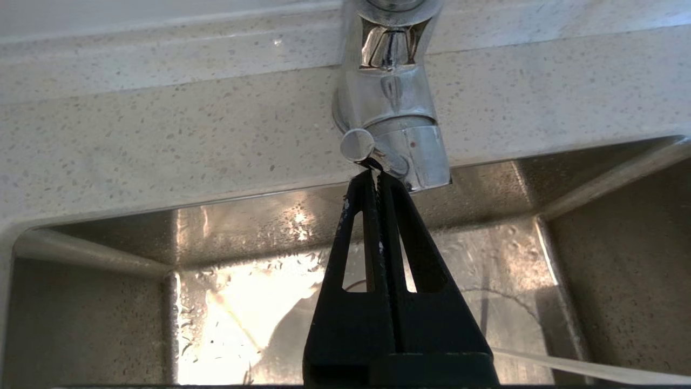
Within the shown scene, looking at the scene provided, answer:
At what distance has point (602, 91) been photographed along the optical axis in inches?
10.91

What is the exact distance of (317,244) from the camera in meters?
0.419

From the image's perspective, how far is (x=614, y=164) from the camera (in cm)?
31.2

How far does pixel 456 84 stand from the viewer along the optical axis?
0.272 meters

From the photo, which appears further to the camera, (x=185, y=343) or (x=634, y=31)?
(x=185, y=343)

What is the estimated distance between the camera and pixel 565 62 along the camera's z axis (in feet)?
0.932

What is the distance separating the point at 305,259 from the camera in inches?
17.41

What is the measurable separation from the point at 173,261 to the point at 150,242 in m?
0.086

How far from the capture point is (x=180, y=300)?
42.7 centimetres

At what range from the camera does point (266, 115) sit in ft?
0.862

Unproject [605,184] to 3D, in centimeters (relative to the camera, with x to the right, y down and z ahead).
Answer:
(24.6, -1.3, 33.2)

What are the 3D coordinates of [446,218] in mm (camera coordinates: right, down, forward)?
(117, 24, 415)

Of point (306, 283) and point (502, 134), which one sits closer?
point (502, 134)

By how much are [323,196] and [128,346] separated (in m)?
0.256

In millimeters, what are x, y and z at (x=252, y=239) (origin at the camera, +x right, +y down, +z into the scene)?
(-94, 41, 354)

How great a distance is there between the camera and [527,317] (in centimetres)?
42.5

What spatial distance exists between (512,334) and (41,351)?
1.494 feet

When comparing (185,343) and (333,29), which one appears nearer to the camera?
(333,29)

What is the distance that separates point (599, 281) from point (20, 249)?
19.86 inches

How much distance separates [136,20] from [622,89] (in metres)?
0.364

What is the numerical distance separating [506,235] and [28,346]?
0.473 metres
